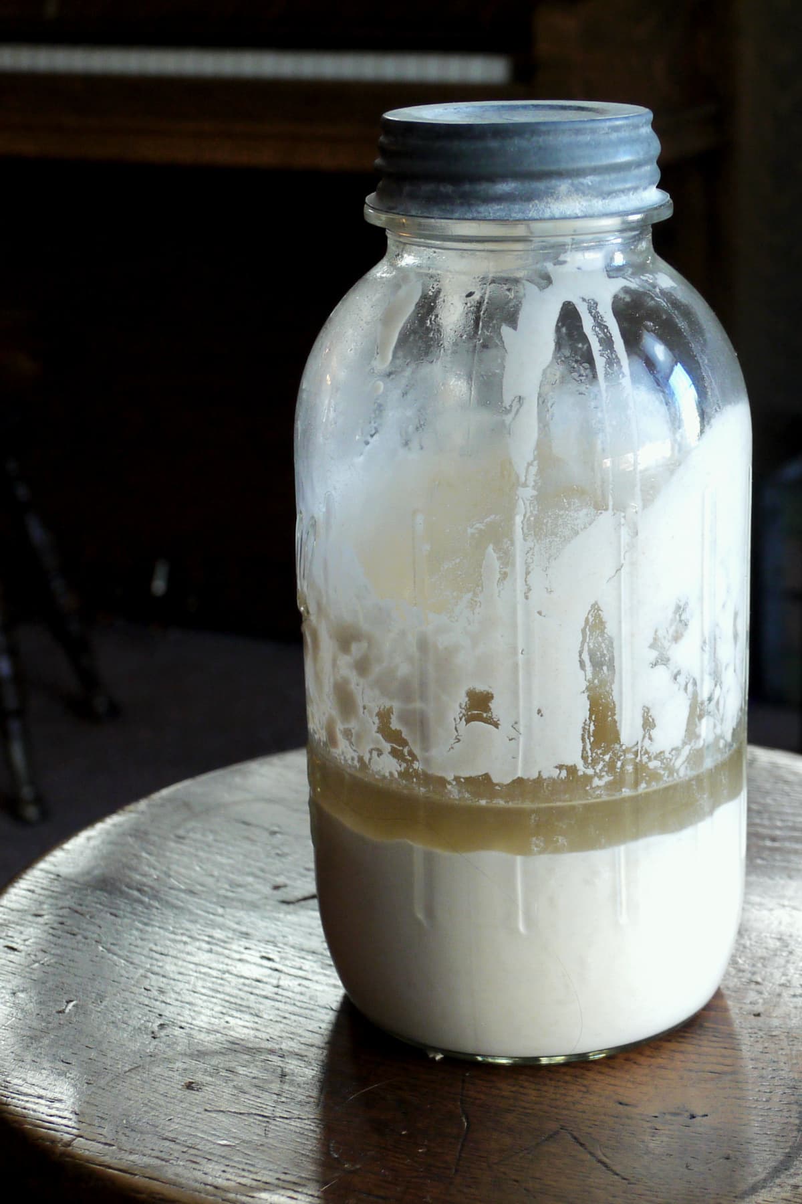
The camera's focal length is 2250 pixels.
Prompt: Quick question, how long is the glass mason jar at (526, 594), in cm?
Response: around 24.9 cm

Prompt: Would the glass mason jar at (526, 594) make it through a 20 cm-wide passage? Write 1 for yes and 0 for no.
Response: 1

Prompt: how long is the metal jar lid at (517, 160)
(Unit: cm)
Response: Looks like 6.9 cm.

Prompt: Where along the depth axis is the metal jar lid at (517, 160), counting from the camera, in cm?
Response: Roughly 55.3 cm.

